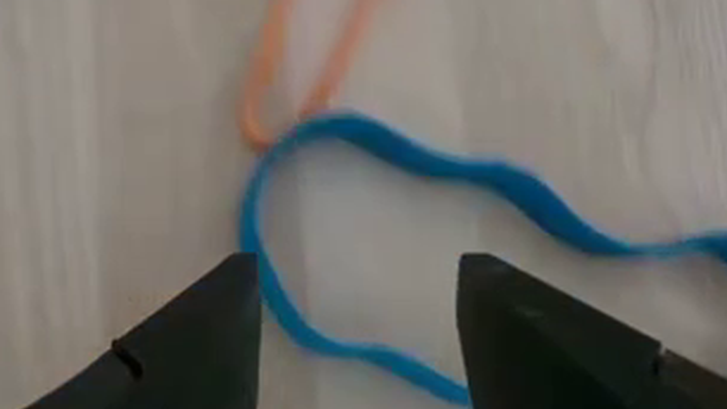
lens-to-pixel column 86, row 189 distance: 170 mm
camera-nearest of pixel column 60, row 277 and pixel column 668, row 379: pixel column 668, row 379
further back: pixel column 485, row 150 or pixel column 84, row 322: pixel column 485, row 150
dist pixel column 262, row 267 to pixel column 668, row 379: 117 mm
depth to pixel column 331, row 143: 191 mm
sensor-to-pixel column 262, row 267 distance: 179 mm
